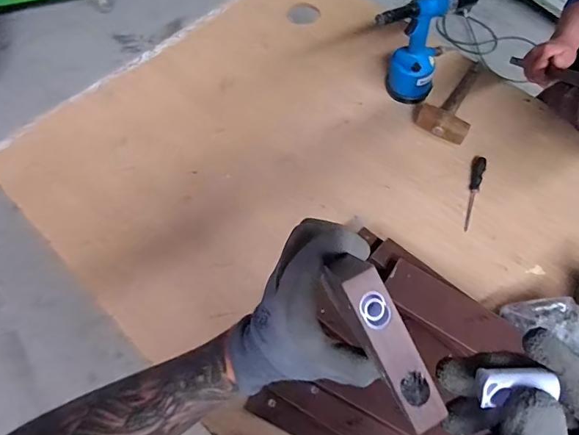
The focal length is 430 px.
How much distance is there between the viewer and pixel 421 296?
2.399 feet

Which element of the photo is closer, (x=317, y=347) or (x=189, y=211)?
(x=317, y=347)

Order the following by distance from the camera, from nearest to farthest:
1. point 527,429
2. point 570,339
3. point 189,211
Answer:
point 527,429, point 570,339, point 189,211

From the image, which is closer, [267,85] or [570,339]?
[570,339]

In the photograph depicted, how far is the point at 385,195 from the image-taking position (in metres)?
0.95

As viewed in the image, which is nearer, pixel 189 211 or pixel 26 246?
pixel 189 211

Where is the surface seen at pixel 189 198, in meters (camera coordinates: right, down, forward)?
(-0.204, -0.043, 0.941)

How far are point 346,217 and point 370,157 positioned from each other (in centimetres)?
16.3

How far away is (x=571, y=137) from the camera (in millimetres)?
985

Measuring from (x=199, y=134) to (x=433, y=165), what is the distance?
0.55 m

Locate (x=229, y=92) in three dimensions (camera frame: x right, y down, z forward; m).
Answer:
(-0.146, -0.314, 1.081)

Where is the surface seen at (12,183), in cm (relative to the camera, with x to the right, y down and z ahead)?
(-58.4, -7.9, 101.4)

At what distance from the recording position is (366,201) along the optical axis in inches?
37.35

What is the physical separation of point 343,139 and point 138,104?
49.9 cm

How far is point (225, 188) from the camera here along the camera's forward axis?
3.135ft

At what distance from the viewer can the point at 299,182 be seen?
970 millimetres

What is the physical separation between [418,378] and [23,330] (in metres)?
1.83

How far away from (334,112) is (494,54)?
5.309 ft

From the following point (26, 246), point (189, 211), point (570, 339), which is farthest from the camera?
point (26, 246)

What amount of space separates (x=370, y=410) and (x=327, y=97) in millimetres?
712

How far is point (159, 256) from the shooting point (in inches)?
36.89

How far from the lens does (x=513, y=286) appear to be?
84.2 cm

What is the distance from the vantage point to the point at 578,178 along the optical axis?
36.69 inches
